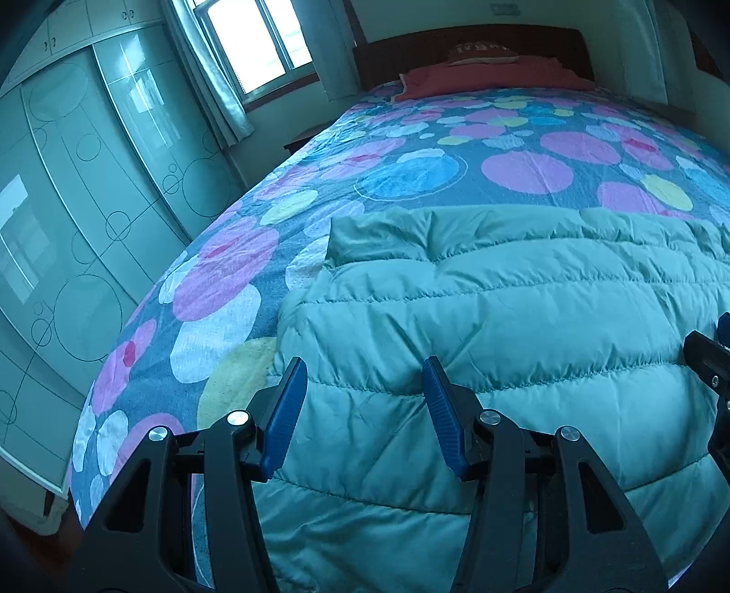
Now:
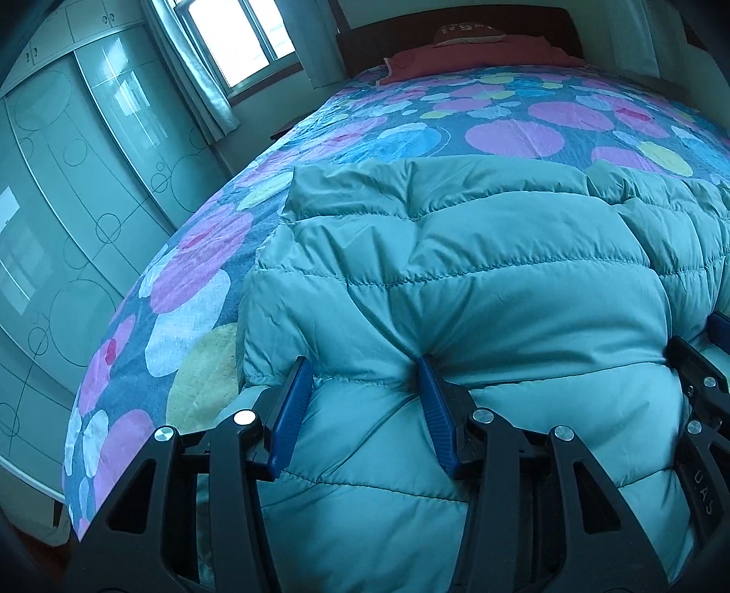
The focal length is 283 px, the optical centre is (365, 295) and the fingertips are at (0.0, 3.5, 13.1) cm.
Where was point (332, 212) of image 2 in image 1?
[365, 259]
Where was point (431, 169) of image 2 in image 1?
[448, 219]
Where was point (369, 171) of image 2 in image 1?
[394, 221]
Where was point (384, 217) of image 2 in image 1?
[408, 261]
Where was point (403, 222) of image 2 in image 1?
[424, 264]
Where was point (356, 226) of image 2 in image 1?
[384, 269]
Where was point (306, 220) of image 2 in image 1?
[344, 265]
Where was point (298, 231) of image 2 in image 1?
[337, 275]
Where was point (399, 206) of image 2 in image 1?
[420, 251]
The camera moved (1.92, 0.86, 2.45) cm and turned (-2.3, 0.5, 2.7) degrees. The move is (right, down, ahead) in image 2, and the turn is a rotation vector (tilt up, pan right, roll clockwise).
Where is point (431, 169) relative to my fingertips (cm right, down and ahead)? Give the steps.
In image 1: (448, 219)
Lens distortion: too large to triangulate
Depth ~ 15.9 cm
Right of the camera ~ 4.1 cm
Down from the camera ~ -7.7 cm
From the fingertips = (right, down, depth) - fingertips = (4.1, -7.7, 15.9) - (0.0, 3.5, 13.1) = (4.1, -11.2, 2.8) cm
Is that point where the fingertips would close? no
